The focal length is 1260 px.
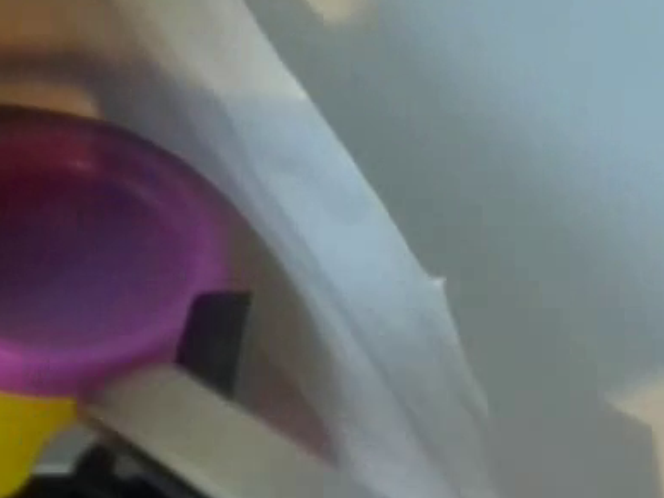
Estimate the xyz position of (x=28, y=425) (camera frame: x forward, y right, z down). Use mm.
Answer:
(174, -41, 24)

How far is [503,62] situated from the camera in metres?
0.190

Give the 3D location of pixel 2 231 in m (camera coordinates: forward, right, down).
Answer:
(0.183, -0.048, -0.003)

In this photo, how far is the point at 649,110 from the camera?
19.2cm

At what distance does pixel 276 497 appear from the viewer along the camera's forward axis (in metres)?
0.103

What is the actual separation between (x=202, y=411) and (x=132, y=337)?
0.169 ft

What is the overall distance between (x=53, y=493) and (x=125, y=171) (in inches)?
3.27

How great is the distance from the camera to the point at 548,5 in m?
0.184

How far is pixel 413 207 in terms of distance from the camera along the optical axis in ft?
0.681

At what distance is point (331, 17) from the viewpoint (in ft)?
0.620

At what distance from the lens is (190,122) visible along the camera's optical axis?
19.3 centimetres

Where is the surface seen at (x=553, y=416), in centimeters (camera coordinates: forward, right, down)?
(23.0, 4.0, 3.0)

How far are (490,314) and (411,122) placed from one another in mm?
40

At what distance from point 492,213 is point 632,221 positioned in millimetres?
23

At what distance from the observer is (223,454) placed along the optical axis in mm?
114

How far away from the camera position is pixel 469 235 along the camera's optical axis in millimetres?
209

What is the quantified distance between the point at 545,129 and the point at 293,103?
0.132ft
